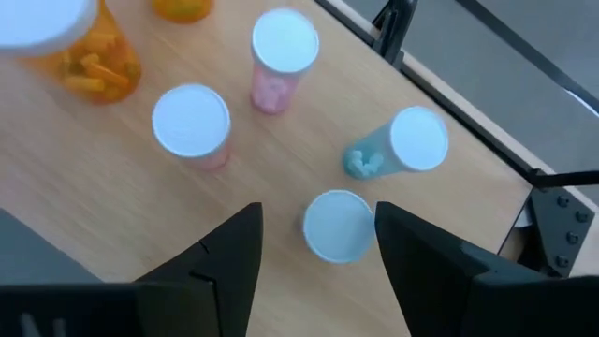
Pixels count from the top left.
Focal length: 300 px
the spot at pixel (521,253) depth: 23.6 cm
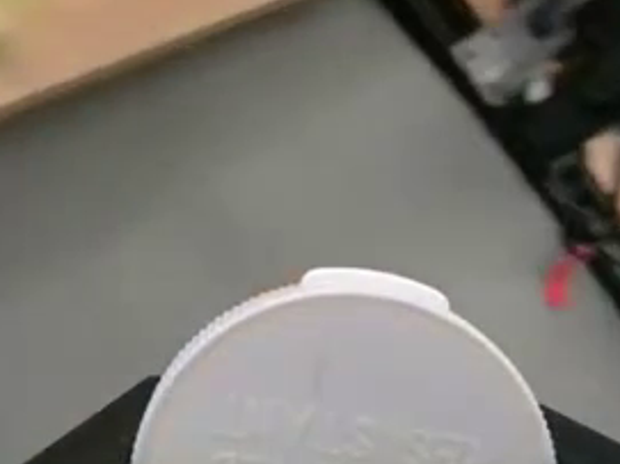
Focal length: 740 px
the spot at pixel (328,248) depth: 39.9 cm
